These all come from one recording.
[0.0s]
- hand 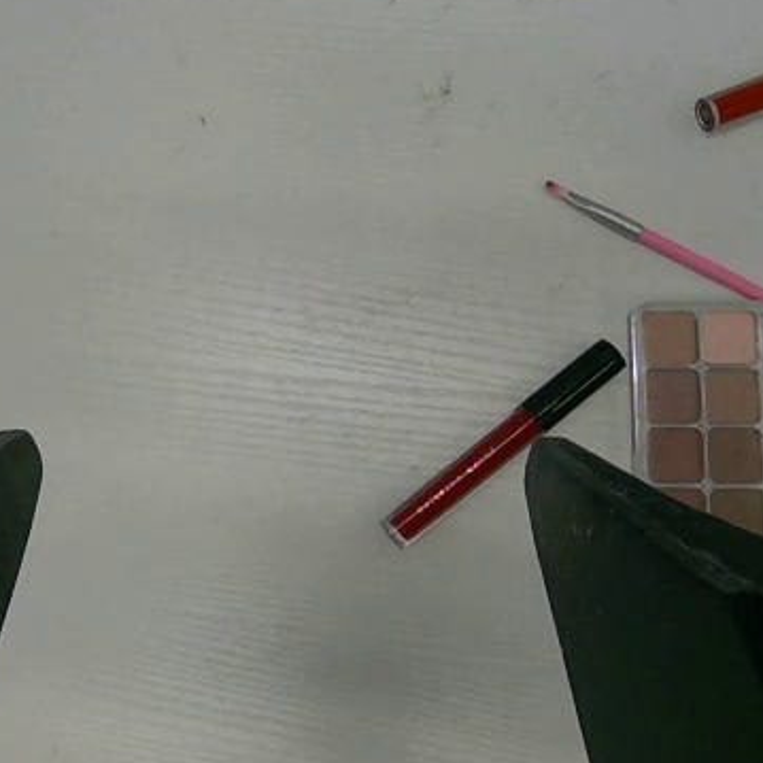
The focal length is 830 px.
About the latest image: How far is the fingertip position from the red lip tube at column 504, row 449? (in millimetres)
160 millimeters
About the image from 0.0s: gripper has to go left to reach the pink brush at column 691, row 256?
no
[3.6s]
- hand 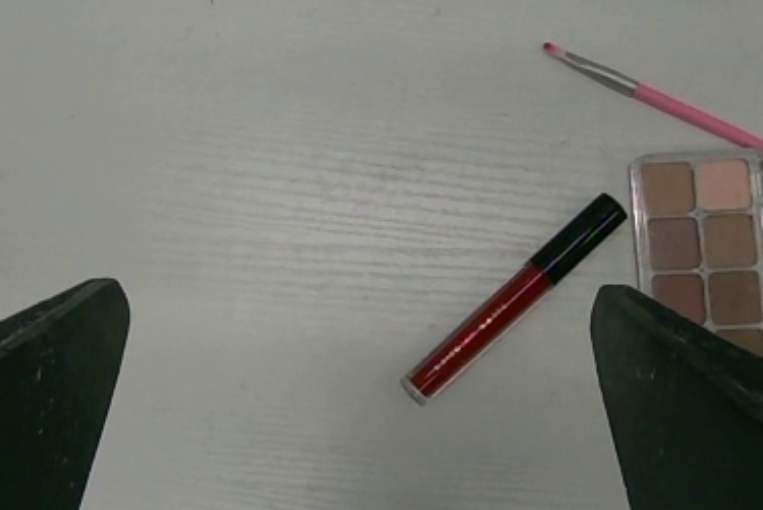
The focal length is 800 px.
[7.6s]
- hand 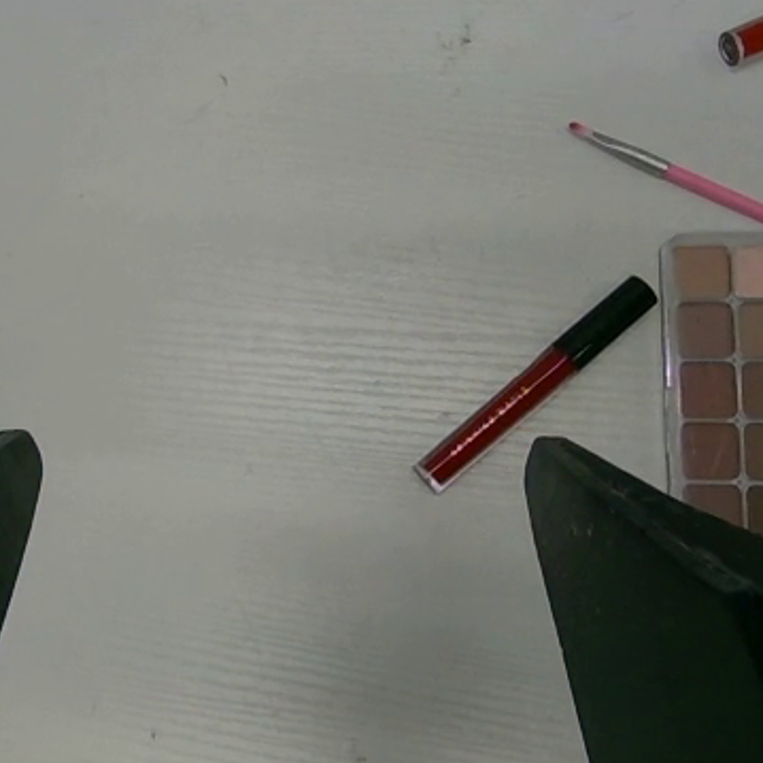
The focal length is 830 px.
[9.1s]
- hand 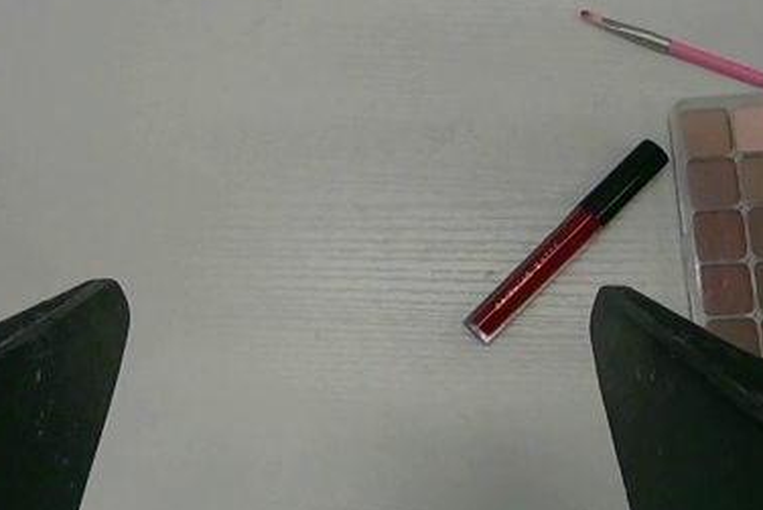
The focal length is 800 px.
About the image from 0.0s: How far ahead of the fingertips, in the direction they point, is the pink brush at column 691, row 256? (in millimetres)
137 millimeters
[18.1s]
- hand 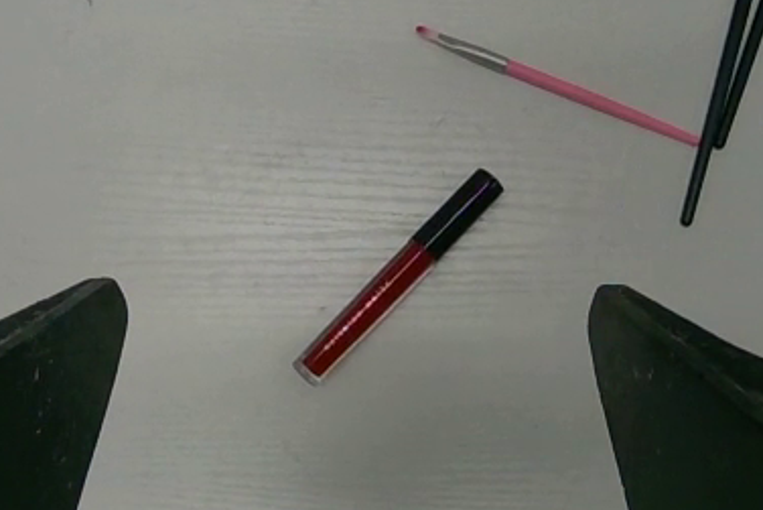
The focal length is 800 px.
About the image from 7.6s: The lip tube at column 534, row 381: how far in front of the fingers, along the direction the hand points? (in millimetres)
94 millimeters
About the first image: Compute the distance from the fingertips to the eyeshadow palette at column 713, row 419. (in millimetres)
204 millimeters
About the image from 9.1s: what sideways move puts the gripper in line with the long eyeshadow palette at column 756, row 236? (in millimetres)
right by 147 millimeters
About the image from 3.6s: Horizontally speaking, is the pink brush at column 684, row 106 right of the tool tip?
yes
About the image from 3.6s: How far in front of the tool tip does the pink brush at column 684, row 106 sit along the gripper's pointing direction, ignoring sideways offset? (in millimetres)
139 millimeters
